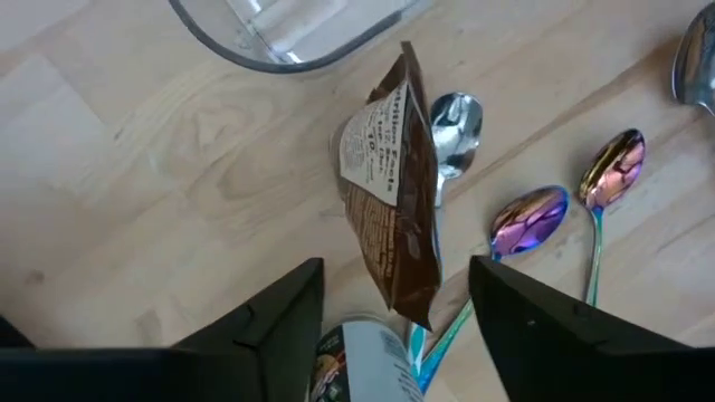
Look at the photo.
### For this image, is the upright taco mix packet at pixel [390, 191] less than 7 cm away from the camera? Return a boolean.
False

